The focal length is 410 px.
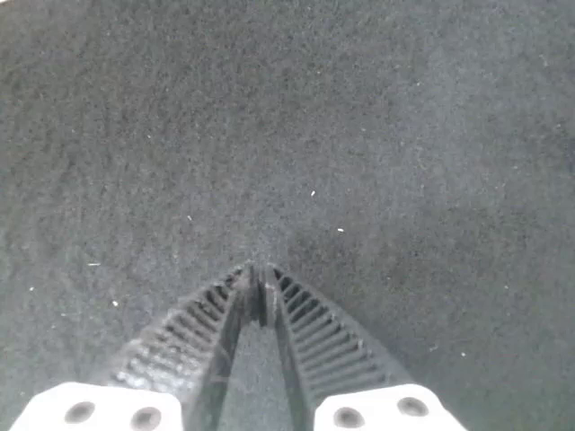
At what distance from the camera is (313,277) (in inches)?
5.69

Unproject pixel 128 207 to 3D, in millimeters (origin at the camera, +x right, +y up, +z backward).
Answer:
(-56, 1, -148)

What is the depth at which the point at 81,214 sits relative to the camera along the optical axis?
149 mm

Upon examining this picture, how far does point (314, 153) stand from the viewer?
5.71 inches

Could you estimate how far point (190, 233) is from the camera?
145 millimetres

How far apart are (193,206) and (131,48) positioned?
0.062 metres

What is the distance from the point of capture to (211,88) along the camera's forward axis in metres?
0.144

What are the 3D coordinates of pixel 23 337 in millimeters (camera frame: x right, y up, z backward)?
(-95, -47, -150)

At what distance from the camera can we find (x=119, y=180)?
0.148 meters

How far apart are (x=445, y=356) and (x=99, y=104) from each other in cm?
15.4

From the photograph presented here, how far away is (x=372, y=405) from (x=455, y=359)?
3.10 inches

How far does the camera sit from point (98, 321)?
146mm

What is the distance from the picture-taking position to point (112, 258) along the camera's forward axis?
14.7 cm

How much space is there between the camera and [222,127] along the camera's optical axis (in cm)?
14.6

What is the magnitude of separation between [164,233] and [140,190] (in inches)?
0.70

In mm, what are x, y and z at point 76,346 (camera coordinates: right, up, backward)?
(-74, -49, -147)

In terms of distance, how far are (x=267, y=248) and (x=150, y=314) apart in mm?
47

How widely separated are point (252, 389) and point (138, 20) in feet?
0.440
